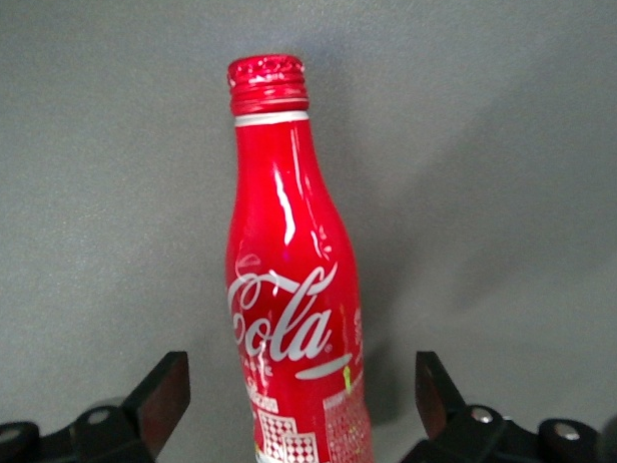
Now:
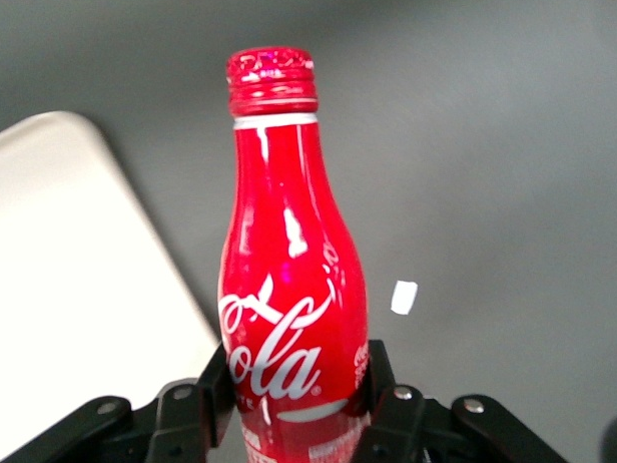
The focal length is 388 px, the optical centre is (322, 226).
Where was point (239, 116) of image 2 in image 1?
moved
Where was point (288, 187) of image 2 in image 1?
moved
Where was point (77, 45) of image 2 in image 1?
out of view
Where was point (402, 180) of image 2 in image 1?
[203, 99]
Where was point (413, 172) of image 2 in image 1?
[220, 73]
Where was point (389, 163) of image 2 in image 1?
[162, 72]
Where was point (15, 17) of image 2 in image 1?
out of view
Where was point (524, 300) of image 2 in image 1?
[531, 249]
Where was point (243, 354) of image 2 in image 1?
moved
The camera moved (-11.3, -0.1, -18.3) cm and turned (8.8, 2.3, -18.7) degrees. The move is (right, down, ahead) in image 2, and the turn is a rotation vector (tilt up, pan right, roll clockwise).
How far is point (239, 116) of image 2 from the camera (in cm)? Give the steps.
Same point in image 1: it moved, so can't triangulate
Depth by eye ≈ 11.2 cm
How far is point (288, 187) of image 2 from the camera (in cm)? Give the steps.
Same point in image 1: it moved, so can't triangulate
Depth by eye ≈ 11.0 cm
